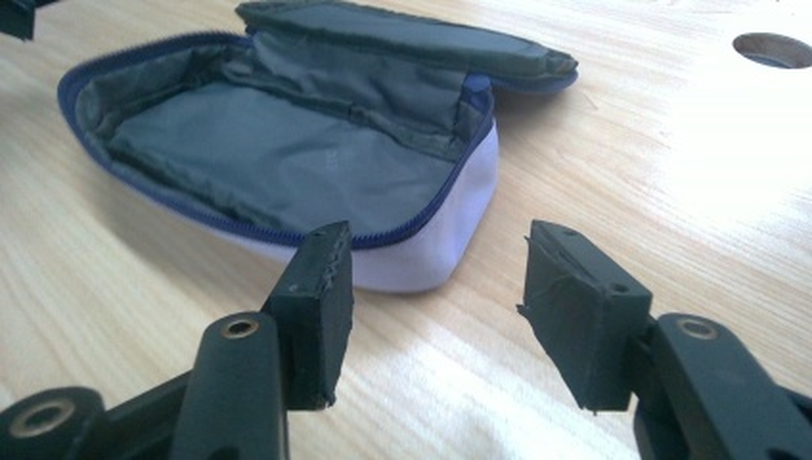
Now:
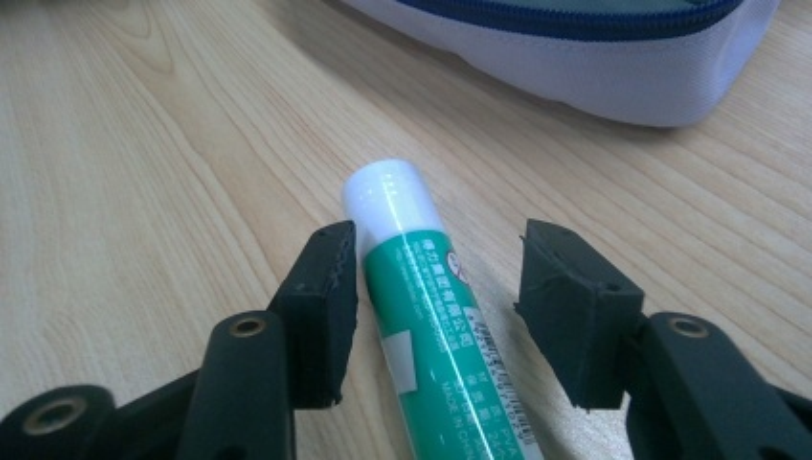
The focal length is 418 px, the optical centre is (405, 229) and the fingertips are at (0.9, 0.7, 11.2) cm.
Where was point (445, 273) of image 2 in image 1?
out of view
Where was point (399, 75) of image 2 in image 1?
[209, 257]
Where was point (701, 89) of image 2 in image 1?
[434, 265]
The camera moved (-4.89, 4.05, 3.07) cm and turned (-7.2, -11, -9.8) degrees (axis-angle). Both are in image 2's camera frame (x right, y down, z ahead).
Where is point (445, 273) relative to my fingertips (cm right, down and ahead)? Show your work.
In image 1: out of view, so can't triangulate
Depth by eye ≈ 8.6 cm
Right of the camera = (x - centre x) · depth / focal length = (445 - 405) · 8.6 / 418 = 0.8 cm
Down from the camera = (y - centre y) · depth / focal length = (273 - 229) · 8.6 / 418 = 0.9 cm
From the fingertips = (right, down, depth) - fingertips = (0.8, 0.9, 8.6) - (0.9, 0.7, 11.2) = (-0.1, 0.2, -2.6) cm
Between the fingers? maybe
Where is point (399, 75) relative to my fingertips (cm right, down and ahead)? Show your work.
In image 1: (209, 257)
Lens distortion: small
With the camera's turn undone = (209, 257) rotated by (7.2, 11, 9.8) degrees = (302, 179)
Disparity in y = 179 - 75 = 104 px
Pixels from centre = 179 - 229 = -50 px
Depth = (focal length · move down - pixels from centre · move ahead) / disparity = (418 · 4.05 - (-50) · 3.07) / 104 = (1692.9 - (-153.5)) / 104 = 1846.4 / 104 = 17.8 cm
Right of the camera = (x - centre x) · depth / focal length = (399 - 405) · 17.8 / 418 = -0.3 cm
Down from the camera = (y - centre y) · depth / focal length = (75 - 229) · 17.8 / 418 = -6.6 cm
From the fingertips = (right, down, depth) - fingertips = (-0.3, -6.6, 17.8) - (0.9, 0.7, 11.2) = (-1.2, -7.3, 6.6) cm
Between the fingers? no
